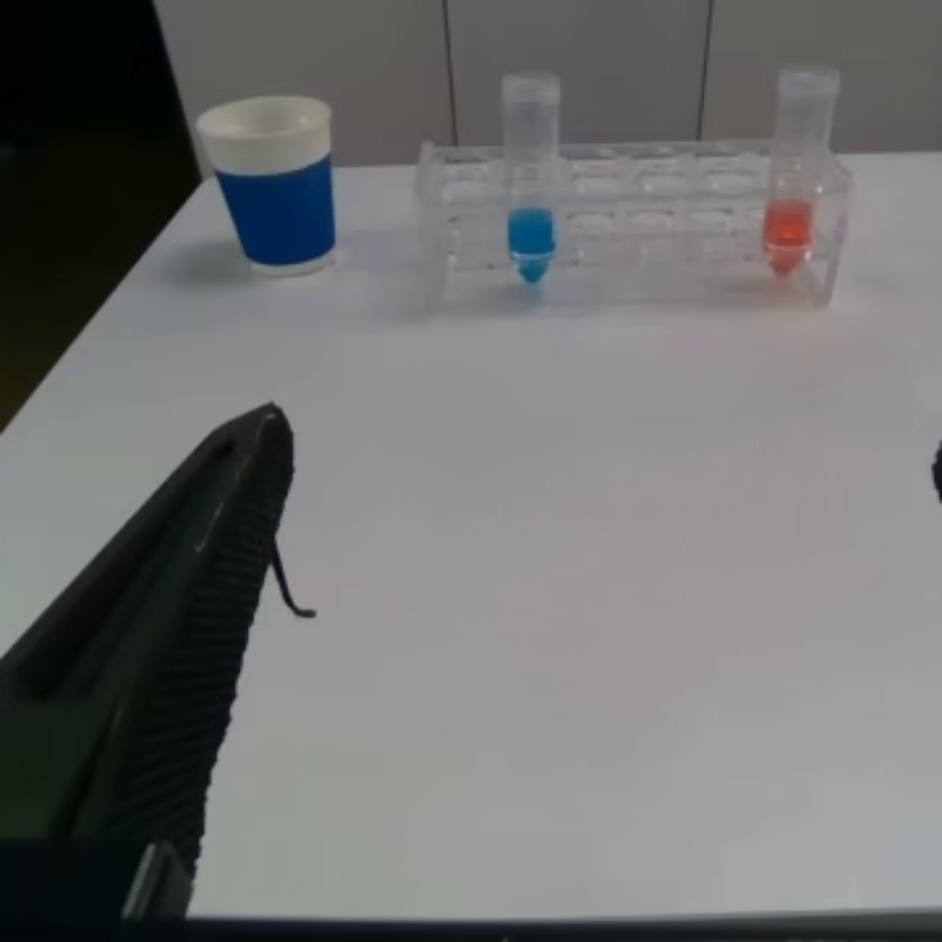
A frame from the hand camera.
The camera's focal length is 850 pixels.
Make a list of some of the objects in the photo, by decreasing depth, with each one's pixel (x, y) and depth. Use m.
- blue and white paper cup: [270, 158]; 0.482 m
- clear plastic box: [681, 223]; 0.474 m
- test tube with blue liquid: [529, 100]; 0.454 m
- test tube with red liquid: [807, 98]; 0.439 m

